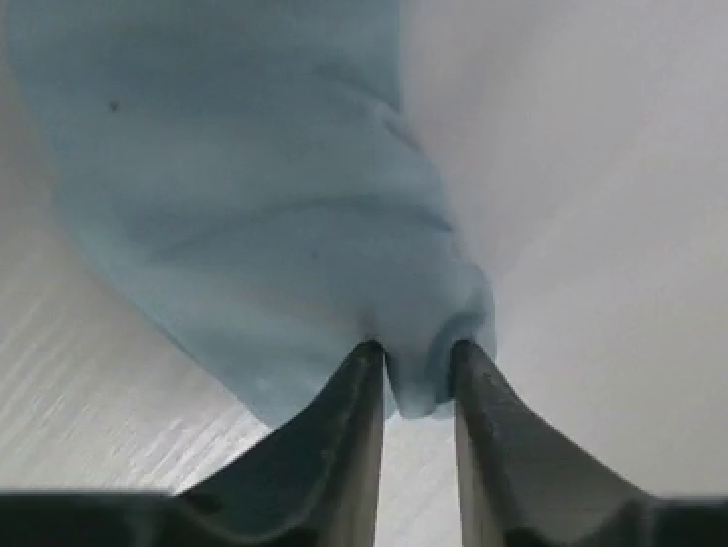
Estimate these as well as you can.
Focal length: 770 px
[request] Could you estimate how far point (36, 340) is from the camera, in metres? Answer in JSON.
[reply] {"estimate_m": 0.141}
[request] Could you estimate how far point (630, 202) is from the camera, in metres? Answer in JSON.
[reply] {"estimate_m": 0.161}
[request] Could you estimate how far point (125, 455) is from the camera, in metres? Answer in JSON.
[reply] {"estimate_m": 0.151}
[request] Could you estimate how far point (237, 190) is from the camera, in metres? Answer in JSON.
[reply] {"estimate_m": 0.133}
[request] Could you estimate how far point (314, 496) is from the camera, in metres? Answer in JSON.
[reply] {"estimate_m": 0.080}
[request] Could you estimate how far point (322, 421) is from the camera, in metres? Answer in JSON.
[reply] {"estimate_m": 0.105}
